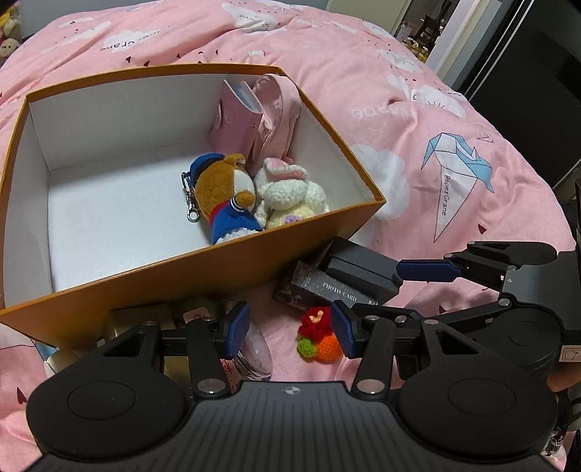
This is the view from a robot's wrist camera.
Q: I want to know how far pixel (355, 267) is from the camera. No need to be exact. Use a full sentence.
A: The camera depth at pixel (355, 267) is 24 cm.
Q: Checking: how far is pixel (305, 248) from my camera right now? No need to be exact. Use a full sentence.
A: Relative to the camera, pixel (305, 248) sits at a depth of 23 cm.
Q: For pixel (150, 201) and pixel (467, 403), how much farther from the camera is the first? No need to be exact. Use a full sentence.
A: How much farther pixel (150, 201) is than pixel (467, 403) from the camera: 22 cm.
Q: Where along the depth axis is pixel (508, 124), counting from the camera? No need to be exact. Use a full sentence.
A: Pixel (508, 124) sits 126 cm from the camera.
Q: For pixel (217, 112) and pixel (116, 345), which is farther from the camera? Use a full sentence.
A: Between pixel (217, 112) and pixel (116, 345), the object deeper in the scene is pixel (217, 112).
